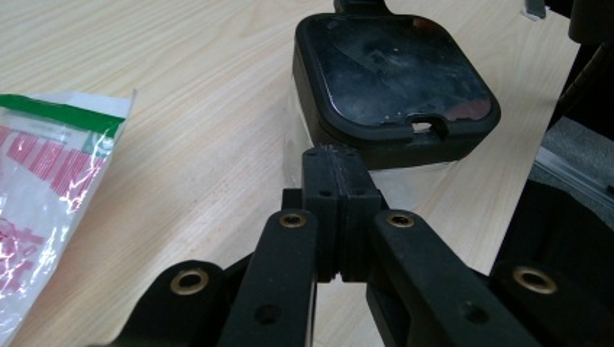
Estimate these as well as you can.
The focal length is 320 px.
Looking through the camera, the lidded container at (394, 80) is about 12.2 cm away.
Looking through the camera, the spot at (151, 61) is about 23.6 cm away.
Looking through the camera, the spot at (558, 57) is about 31.6 cm away.
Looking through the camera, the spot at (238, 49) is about 25.6 cm away.
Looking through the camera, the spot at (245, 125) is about 21.4 cm away.
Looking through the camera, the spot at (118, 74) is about 22.5 cm away.
